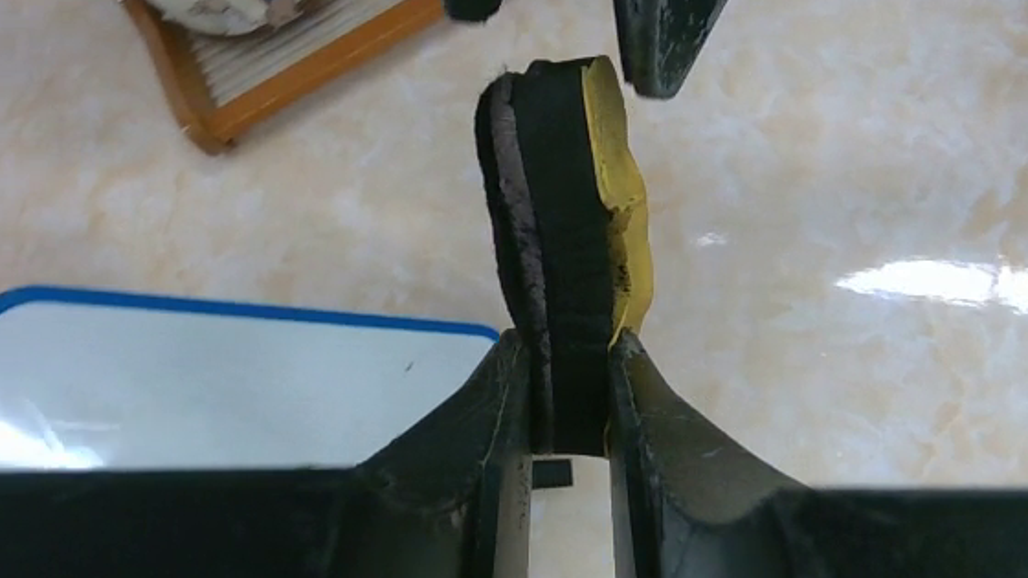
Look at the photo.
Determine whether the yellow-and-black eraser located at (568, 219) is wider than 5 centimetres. No.
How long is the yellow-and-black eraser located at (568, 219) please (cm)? 6.4 centimetres.
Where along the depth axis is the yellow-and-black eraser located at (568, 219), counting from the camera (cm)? 11.8 centimetres.
